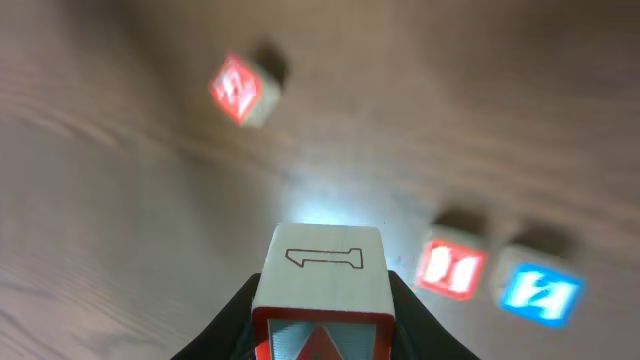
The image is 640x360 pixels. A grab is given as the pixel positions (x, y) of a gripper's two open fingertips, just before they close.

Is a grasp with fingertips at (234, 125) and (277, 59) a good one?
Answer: Yes

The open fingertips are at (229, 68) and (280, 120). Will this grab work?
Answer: Yes

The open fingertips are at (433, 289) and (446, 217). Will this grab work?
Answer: Yes

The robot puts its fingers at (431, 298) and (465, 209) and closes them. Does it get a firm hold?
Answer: Yes

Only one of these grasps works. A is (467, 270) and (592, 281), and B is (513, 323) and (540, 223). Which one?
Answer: B

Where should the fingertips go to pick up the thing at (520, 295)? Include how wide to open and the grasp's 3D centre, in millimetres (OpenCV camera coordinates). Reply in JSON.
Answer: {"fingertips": [[510, 315], [538, 232]], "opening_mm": 55, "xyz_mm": [124, 58, 193]}

